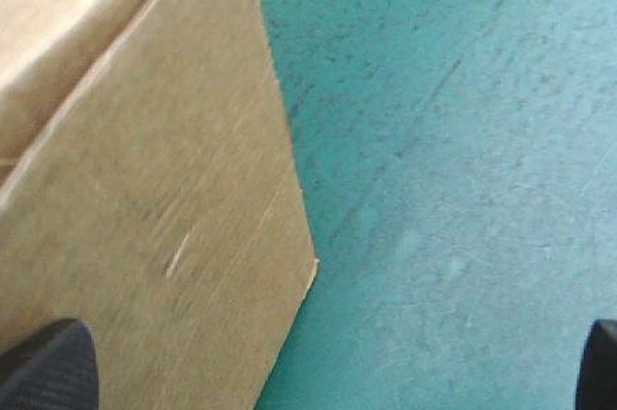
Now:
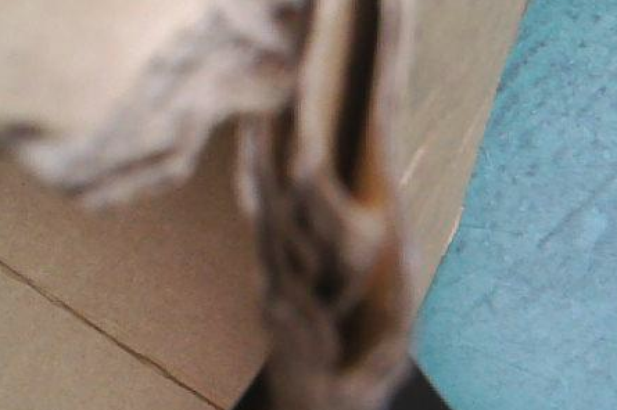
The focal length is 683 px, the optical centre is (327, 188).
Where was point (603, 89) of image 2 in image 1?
[361, 111]
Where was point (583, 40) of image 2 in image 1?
[341, 77]
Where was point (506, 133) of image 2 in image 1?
[295, 161]
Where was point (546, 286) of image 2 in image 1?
[338, 272]
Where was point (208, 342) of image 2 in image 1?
hidden
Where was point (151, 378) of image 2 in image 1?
out of view
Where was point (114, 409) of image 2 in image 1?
out of view
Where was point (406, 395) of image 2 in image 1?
on the gripper
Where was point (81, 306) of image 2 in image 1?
out of view
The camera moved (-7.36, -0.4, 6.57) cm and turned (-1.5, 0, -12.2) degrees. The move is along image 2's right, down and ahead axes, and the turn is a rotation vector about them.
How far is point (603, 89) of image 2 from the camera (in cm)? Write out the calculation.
Same point in image 1: (361, 111)
Lens distortion: small
With the camera's turn undone = (361, 111) rotated by (1.5, 0, 12.2) degrees = (379, 102)
Parallax in x = 379 - 603 = -224 px
Pixels from centre = 379 - 327 = 52 px
Depth = (focal length * move right - pixels from centre * move ahead) / parallax = (683 * (-7.36) - 52 * 6.57) / (-224) = (-5026.88 - 341.64) / (-224) = -5368.52 / (-224) = 24.0 cm
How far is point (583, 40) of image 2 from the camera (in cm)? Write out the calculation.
Same point in image 1: (341, 77)
Lens distortion: small
With the camera's turn undone = (341, 77) rotated by (1.5, 0, 12.2) degrees = (366, 64)
Parallax in x = 366 - 583 = -217 px
Pixels from centre = 366 - 327 = 39 px
Depth = (focal length * move right - pixels from centre * move ahead) / parallax = (683 * (-7.36) - 39 * 6.57) / (-217) = (-5026.88 - 256.23) / (-217) = -5283.11 / (-217) = 24.3 cm
